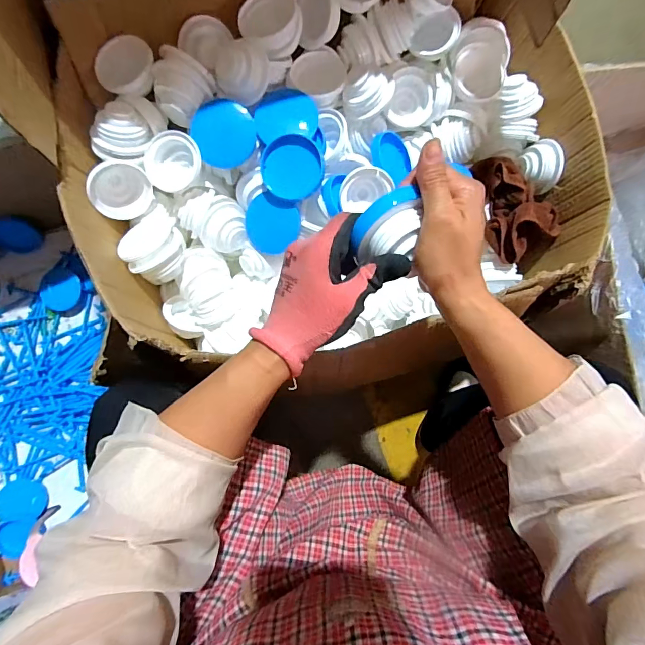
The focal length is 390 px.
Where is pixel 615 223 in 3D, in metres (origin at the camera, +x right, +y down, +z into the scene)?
(0.367, -0.124, 0.488)

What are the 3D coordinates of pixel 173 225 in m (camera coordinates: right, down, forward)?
(-0.206, -0.135, 0.539)

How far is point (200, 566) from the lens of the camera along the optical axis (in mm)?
317

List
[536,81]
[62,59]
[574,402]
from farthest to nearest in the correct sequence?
[536,81], [62,59], [574,402]

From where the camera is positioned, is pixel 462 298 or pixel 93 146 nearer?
pixel 462 298

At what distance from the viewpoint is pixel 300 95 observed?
1.633 ft

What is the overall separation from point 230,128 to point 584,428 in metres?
0.504

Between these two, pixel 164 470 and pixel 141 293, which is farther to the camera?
pixel 141 293

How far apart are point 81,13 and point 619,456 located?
27.98 inches

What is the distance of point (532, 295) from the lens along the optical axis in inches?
17.91

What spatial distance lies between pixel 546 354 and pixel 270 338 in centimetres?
21.3

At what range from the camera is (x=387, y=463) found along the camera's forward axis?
2.550 ft

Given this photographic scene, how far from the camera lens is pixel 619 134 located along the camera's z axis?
689 mm

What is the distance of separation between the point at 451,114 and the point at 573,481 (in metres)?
0.482

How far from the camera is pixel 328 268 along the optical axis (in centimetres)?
29.5

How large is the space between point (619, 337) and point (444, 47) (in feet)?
1.473

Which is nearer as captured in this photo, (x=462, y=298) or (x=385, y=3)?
(x=462, y=298)

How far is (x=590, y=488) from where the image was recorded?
11.36 inches

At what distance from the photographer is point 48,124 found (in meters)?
0.424

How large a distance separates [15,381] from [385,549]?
720mm

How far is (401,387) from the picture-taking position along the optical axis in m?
0.797

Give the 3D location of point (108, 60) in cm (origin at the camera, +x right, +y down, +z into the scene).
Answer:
(-26.6, -32.6, 48.4)

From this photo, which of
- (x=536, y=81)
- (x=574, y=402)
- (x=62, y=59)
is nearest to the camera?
(x=574, y=402)
